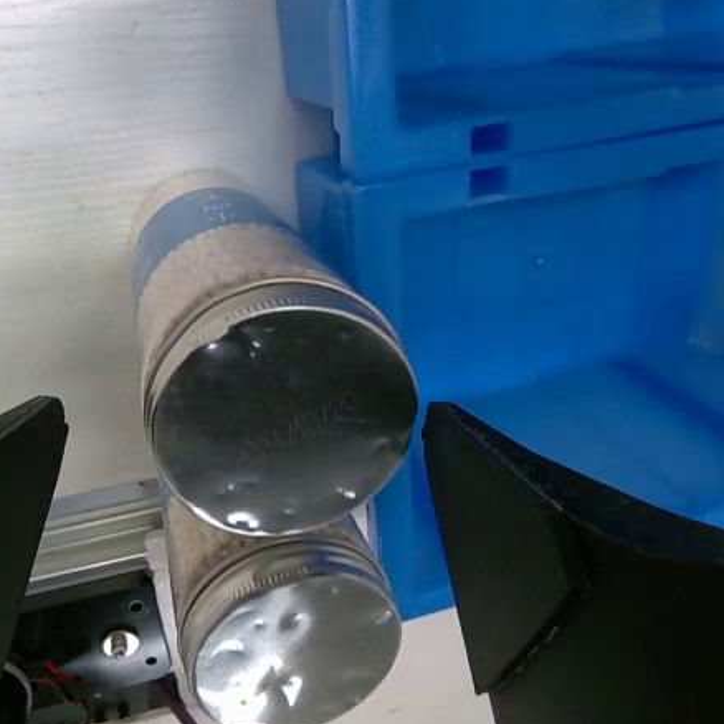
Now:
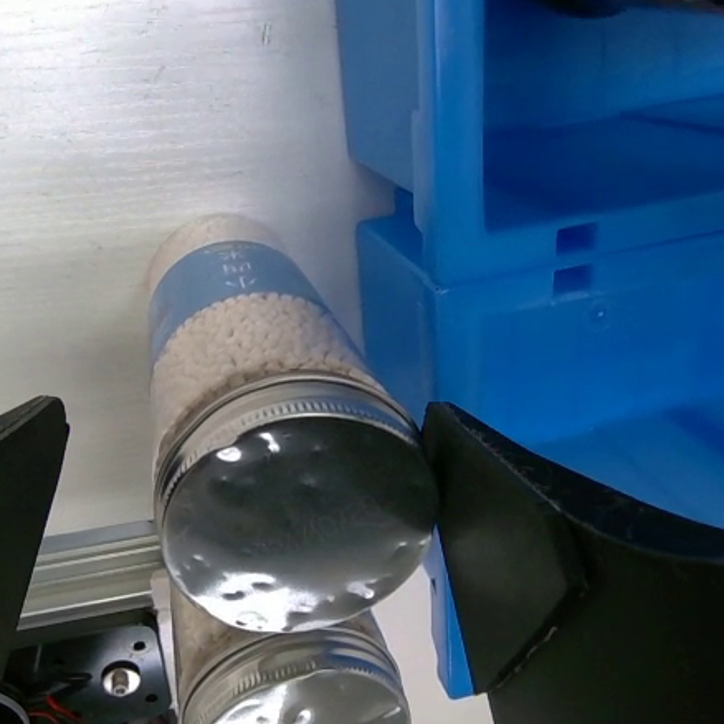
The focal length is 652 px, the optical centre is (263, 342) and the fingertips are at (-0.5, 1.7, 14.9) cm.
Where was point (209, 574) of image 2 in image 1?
[200, 475]
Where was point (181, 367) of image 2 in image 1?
[165, 290]
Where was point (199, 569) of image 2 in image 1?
[190, 470]
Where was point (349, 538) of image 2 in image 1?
[332, 435]
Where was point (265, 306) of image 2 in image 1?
[243, 232]
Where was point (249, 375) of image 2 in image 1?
[230, 284]
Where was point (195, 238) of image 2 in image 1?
[175, 190]
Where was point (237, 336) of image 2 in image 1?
[217, 256]
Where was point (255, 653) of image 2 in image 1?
[248, 565]
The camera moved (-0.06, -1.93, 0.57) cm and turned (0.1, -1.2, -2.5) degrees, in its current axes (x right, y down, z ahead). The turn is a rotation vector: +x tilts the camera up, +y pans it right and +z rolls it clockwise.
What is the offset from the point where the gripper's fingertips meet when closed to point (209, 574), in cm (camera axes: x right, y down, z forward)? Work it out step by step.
Same point in image 1: (200, 475)
Lens distortion: small
With the camera's turn undone = (200, 475) rotated by (-0.1, 1.2, 2.5) degrees = (208, 473)
Parallax in y = 473 - 574 = -101 px
Pixels from centre = 473 - 342 = 131 px
Depth = (focal length * move down - pixels from centre * move ahead) / parallax = (652 * (-1.93) - 131 * 0.57) / (-101) = (-1258.36 - 74.67) / (-101) = -1333.03 / (-101) = 13.2 cm
Right of the camera = (x - centre x) * depth / focal length = (209 - 263) * 13.2 / 652 = -1.1 cm
Down from the camera = (y - centre y) * depth / focal length = (574 - 342) * 13.2 / 652 = 4.7 cm
From the fingertips = (right, down, depth) - fingertips = (-1.1, 4.7, 13.2) - (-0.5, 1.7, 14.9) = (-0.6, 3.0, -1.7) cm
Between the fingers? maybe
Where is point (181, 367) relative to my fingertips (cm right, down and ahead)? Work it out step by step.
Same point in image 1: (165, 290)
Lens distortion: small
With the camera's turn undone = (165, 290) rotated by (-0.1, 1.2, 2.5) degrees = (181, 287)
Parallax in y = 287 - 367 = -80 px
Pixels from centre = 287 - 342 = -55 px
Depth = (focal length * move down - pixels from centre * move ahead) / parallax = (652 * (-1.93) - (-55) * 0.57) / (-80) = (-1258.36 - (-31.35)) / (-80) = -1227.01 / (-80) = 15.3 cm
Right of the camera = (x - centre x) * depth / focal length = (181 - 263) * 15.3 / 652 = -1.9 cm
Down from the camera = (y - centre y) * depth / focal length = (367 - 342) * 15.3 / 652 = 0.6 cm
From the fingertips = (right, down, depth) - fingertips = (-1.9, 0.6, 15.3) - (-0.5, 1.7, 14.9) = (-1.4, -1.1, 0.4) cm
Between the fingers? maybe
